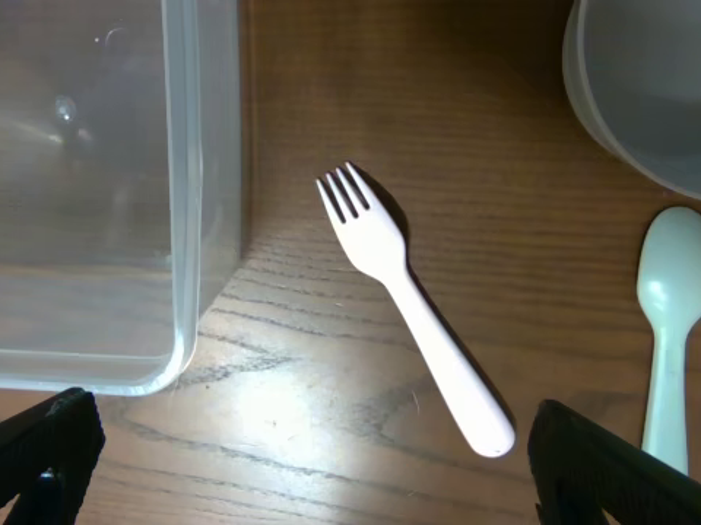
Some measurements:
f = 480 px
Judging by eye, pixel [453, 413] is 23.7 cm from the camera.
The distance from the camera to pixel [652, 169] comes out to 18.9 cm.
The distance from the camera to pixel [119, 327] is 23.6 cm.
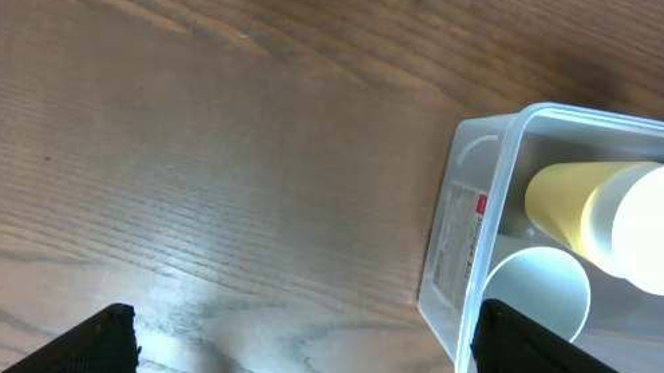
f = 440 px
Judging by eye, pixel [657, 40] is 37.1 cm from the camera.
The distance from the camera to pixel [238, 166] comes out to 32.3 cm.
The distance from the camera to pixel [93, 154] is 30.2 cm.
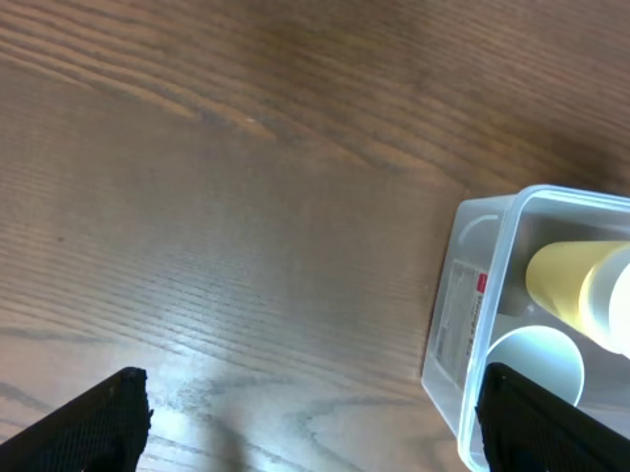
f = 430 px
Judging by eye, pixel [242, 396] is 34.2 cm from the camera.
The distance from the camera to pixel [143, 148] comes out to 31.2 cm.
The distance from the camera to pixel [330, 307] is 34.4 cm.
